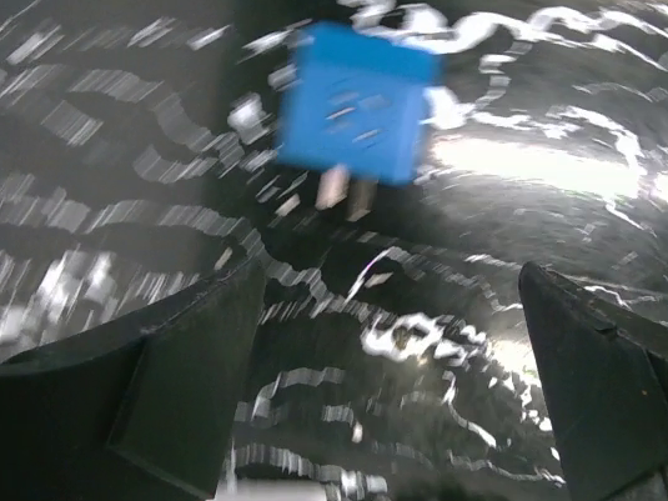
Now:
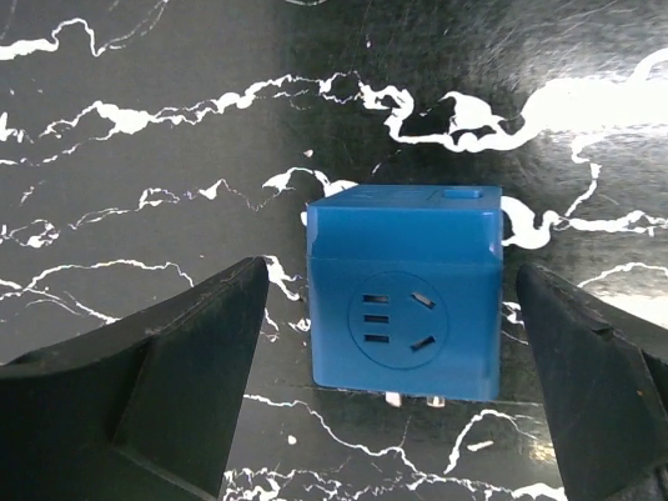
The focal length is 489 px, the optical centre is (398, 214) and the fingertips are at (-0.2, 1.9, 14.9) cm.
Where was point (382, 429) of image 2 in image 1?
[307, 252]
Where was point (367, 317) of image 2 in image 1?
[337, 106]
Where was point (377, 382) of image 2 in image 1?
[331, 155]
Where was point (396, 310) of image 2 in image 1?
[359, 104]
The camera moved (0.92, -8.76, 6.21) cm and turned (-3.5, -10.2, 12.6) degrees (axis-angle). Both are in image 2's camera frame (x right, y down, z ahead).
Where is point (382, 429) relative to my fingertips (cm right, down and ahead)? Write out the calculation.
In image 1: (307, 252)
Lens distortion: small
With the camera's turn undone = (307, 252) rotated by (3.5, 10.2, -12.6) degrees = (402, 231)
Parallax in y = 231 - 429 = -198 px
Pixels from centre = 231 - 214 = 17 px
Depth = (focal length × move down - pixels from centre × move ahead) / parallax = (489 × (-8.76) - 17 × 6.21) / (-198) = (-4283.64 - 105.57) / (-198) = -4389.21 / (-198) = 22.2 cm
Right of the camera = (x - centre x) × depth / focal length = (382 - 398) × 22.2 / 489 = -0.7 cm
Down from the camera = (y - centre y) × depth / focal length = (429 - 214) × 22.2 / 489 = 9.8 cm
Offset = (right, down, depth) - fingertips = (-0.7, 9.8, 22.2) - (-0.2, 1.9, 14.9) = (-0.5, 7.9, 7.3) cm
Is that point where the fingertips would close? no
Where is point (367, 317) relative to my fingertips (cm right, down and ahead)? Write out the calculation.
In image 1: (337, 106)
Lens distortion: small
With the camera's turn undone = (337, 106) rotated by (3.5, 10.2, -12.6) degrees = (398, 82)
Parallax in y = 82 - 317 = -235 px
Pixels from centre = 82 - 214 = -132 px
Depth = (focal length × move down - pixels from centre × move ahead) / parallax = (489 × (-8.76) - (-132) × 6.21) / (-235) = (-4283.64 - (-819.72)) / (-235) = -3463.92 / (-235) = 14.7 cm
Right of the camera = (x - centre x) × depth / focal length = (367 - 398) × 14.7 / 489 = -0.9 cm
Down from the camera = (y - centre y) × depth / focal length = (317 - 214) × 14.7 / 489 = 3.1 cm
Offset = (right, down, depth) - fingertips = (-0.9, 3.1, 14.7) - (-0.2, 1.9, 14.9) = (-0.7, 1.2, -0.2) cm
Is that point where the fingertips would close? yes
